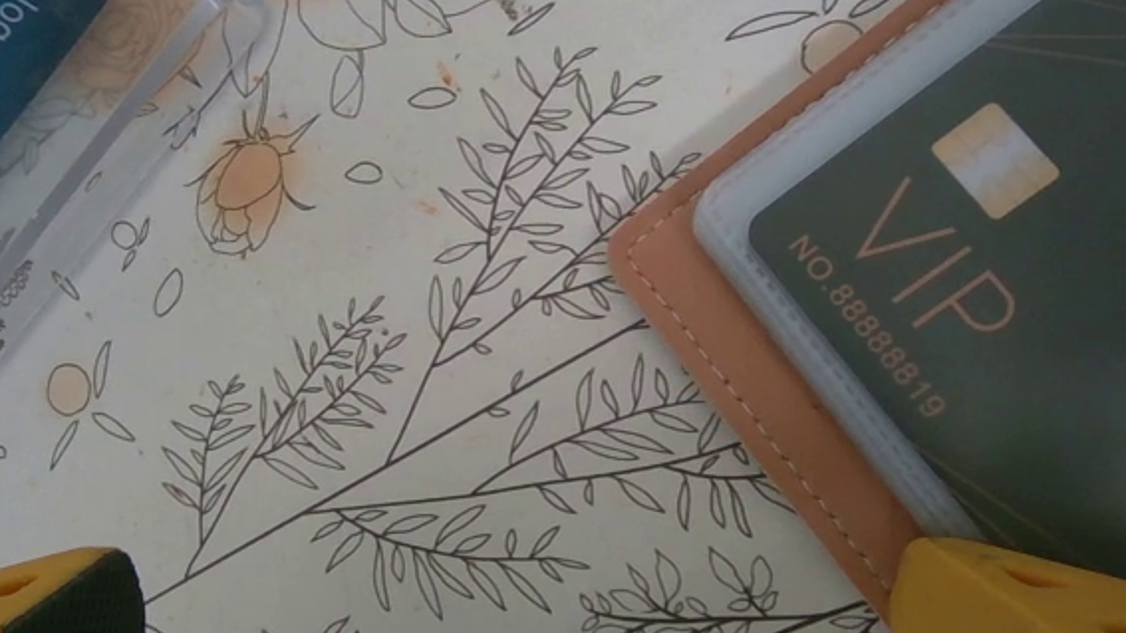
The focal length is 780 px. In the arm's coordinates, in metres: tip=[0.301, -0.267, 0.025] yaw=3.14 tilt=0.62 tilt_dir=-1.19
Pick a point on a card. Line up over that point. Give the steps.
Card: pixel (958, 251)
Spot straight below the gripper: (545, 553)
Gap right in the image ≈ 0.052 m
Gap up in the image ≈ 0.037 m
Image right, in the arm's axes = (cos(yaw), sin(yaw)) = (cos(3.14), sin(3.14)) = (-1.000, 0.002)
Image up, in the arm's axes = (-sin(yaw), cos(yaw)) = (-0.002, -1.000)
Move = gap right * image right + gap up * image up = 0.052 * (-1.000, 0.002) + 0.037 * (-0.002, -1.000) = (-0.052, -0.037) m
New position = tip + move = (0.301, -0.267) + (-0.052, -0.037) = (0.249, -0.304) m
Distance to move = sqrt((-0.052)^2 + (-0.037)^2) = 0.064 m
Lined up to begin with (within 0.02 m)? 0.064 >= 0.02, so no
